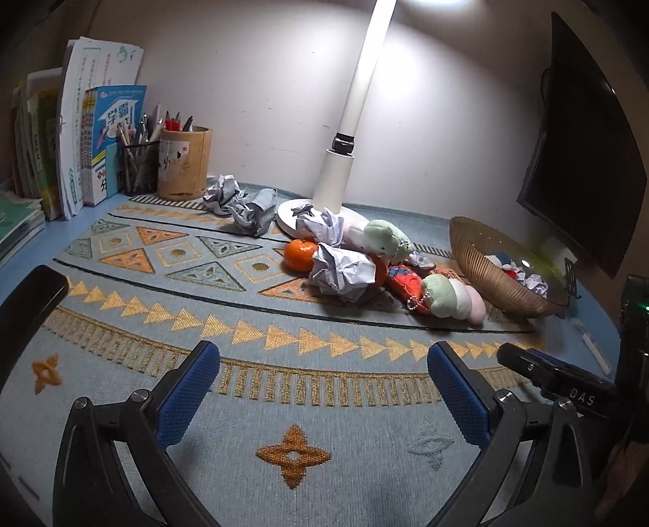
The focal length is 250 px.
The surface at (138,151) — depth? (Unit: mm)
Depth: 315 mm.

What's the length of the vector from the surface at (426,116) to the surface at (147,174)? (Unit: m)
Just about 0.53 m.

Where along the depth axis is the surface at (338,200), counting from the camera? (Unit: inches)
16 in from the camera.

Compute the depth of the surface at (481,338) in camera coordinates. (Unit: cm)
Around 25 cm.

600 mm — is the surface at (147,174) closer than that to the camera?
yes

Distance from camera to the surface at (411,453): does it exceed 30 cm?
no

